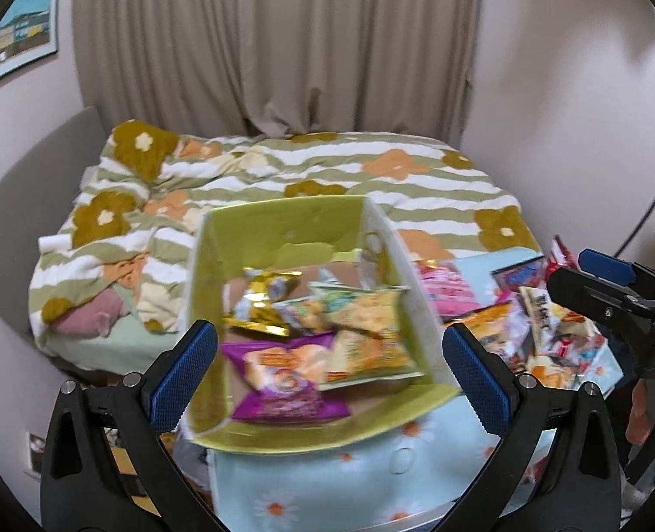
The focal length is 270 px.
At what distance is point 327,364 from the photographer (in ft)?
0.76

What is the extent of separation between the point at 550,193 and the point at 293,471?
122.4 cm

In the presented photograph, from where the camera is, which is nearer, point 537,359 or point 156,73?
point 537,359

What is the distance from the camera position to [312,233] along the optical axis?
39.2cm

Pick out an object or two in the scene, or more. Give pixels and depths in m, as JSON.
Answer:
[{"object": "green-lined cardboard box", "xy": [289, 228], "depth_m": 0.378}, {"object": "gold bag", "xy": [263, 302], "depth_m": 0.314}, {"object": "yellow-orange chip bag", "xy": [367, 341], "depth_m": 0.230}, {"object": "purple snack bag", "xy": [285, 385], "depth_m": 0.223}, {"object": "striped flower duvet", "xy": [311, 172], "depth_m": 0.940}, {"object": "light blue daisy cloth", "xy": [333, 481], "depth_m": 0.232}]

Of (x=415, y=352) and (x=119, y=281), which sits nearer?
(x=415, y=352)

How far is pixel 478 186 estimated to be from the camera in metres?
0.93

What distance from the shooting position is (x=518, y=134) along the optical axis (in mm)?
886

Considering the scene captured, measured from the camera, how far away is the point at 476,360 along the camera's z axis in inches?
3.11

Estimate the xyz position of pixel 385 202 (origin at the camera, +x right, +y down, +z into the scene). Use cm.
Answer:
(18.6, -20.2, 82.6)

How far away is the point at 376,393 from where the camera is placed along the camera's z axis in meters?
0.28

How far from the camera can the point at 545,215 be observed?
83.8cm

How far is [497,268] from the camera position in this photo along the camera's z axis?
1.467 ft

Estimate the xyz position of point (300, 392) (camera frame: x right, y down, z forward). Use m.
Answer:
(-0.025, 0.115, 0.222)

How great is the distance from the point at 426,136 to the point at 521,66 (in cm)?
71.3

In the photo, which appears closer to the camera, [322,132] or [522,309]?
[522,309]

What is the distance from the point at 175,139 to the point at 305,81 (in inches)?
24.66

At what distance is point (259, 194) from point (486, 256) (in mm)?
696
